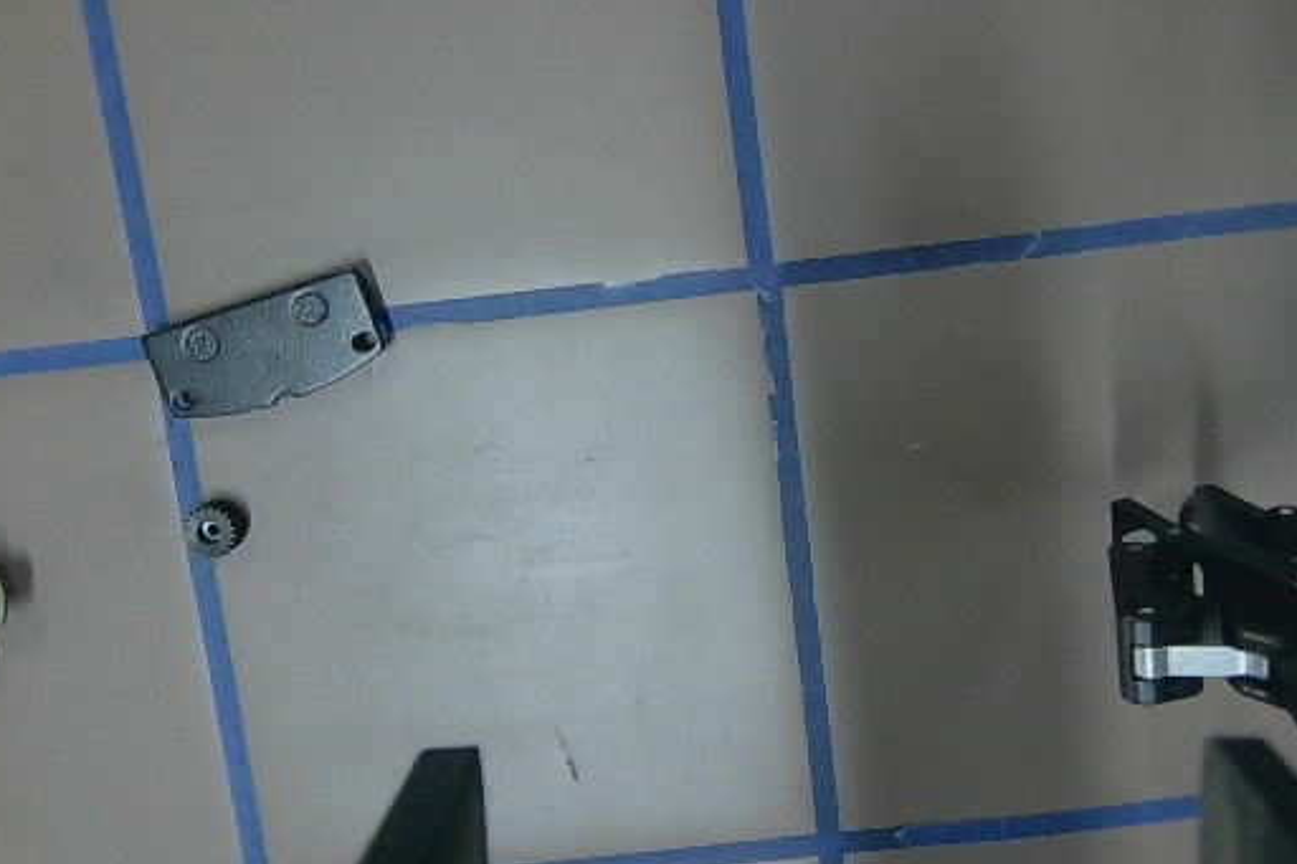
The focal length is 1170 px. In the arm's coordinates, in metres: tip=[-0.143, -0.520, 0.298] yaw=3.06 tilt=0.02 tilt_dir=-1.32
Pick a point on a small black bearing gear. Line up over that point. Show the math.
Small black bearing gear: at (219, 528)
Going straight down, the gripper lands at: (785, 413)
Gap right in the image ≈ -0.226 m
Gap up in the image ≈ -0.041 m
Image right, in the arm's axes = (cos(yaw), sin(yaw)) = (cos(3.06), sin(3.06)) = (-0.997, 0.082)
Image up, in the arm's axes = (-sin(yaw), cos(yaw)) = (-0.082, -0.997)
Move = gap right × image right + gap up × image up = -0.226 × (-0.997, 0.082) + (-0.041) × (-0.082, -0.997) = (0.229, 0.022) m
Target = tip + move = (-0.143, -0.520) + (0.229, 0.022) = (0.086, -0.498) m
Length of the move = √(0.229² + 0.022²) = 0.230 m
Lined up before moving (within 0.02 m)? 0.230 ≥ 0.02, so no
